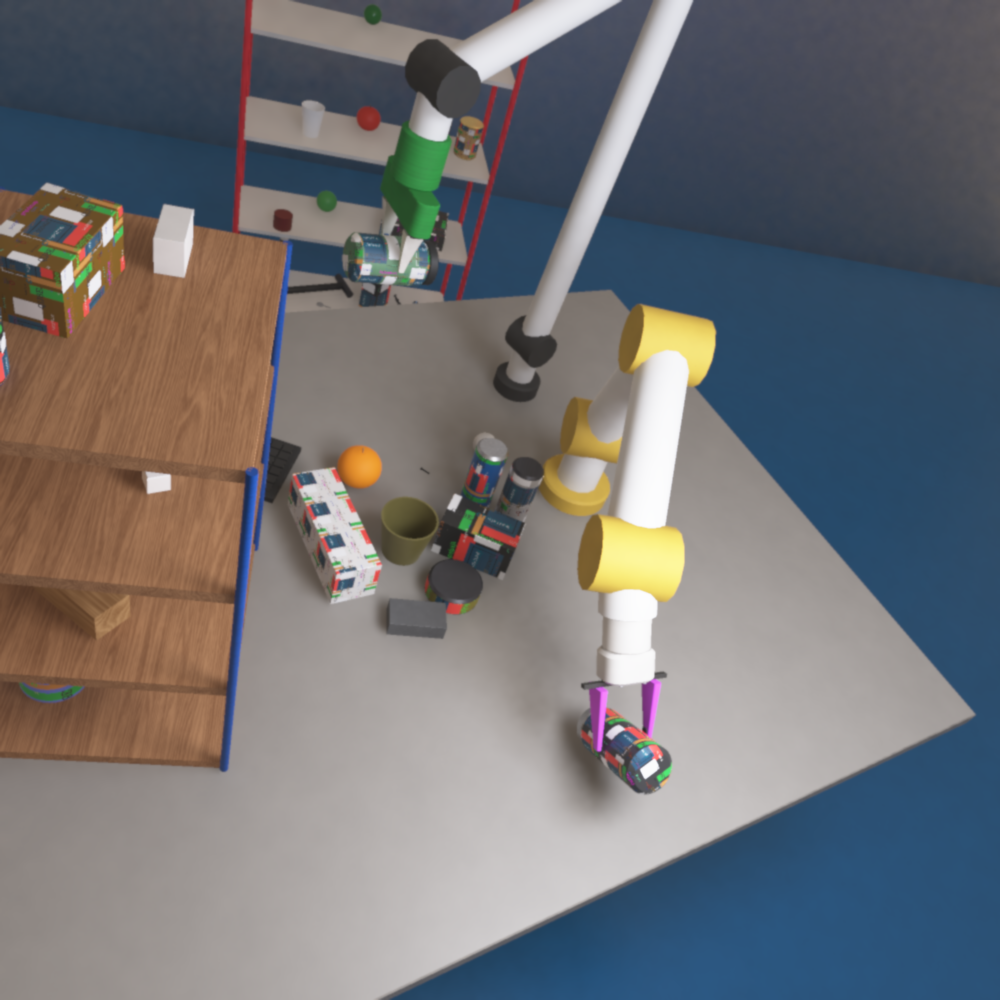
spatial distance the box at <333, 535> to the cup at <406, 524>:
0.15 metres
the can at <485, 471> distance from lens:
1.43 metres
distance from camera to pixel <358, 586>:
1.30 metres
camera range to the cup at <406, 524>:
1.41 metres
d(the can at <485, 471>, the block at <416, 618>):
0.27 metres
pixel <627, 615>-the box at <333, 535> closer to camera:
pixel <627, 615>
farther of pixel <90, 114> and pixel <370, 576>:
pixel <90, 114>
